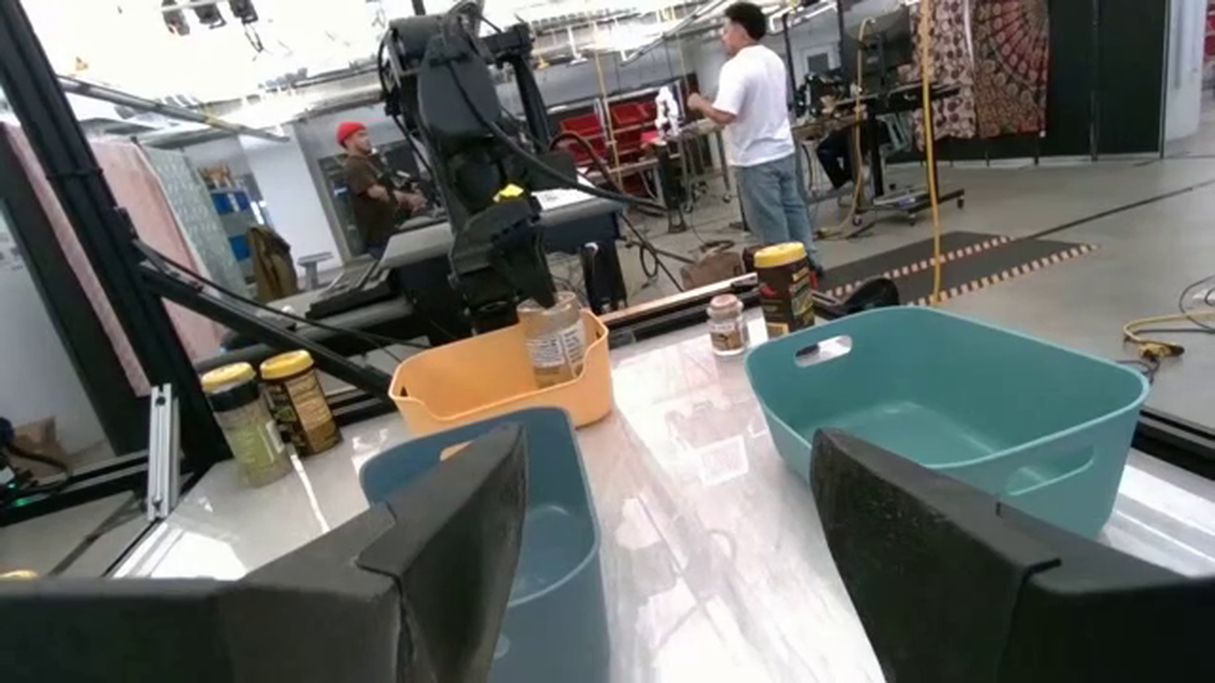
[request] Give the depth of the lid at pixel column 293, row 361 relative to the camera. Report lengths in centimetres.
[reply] about 65.7 centimeters
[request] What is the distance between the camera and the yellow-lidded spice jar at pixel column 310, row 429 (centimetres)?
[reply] about 66.4 centimeters
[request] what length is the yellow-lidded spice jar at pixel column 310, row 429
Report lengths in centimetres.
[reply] about 11.1 centimeters
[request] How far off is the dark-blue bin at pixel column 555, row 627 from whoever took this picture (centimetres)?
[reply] about 27.3 centimeters
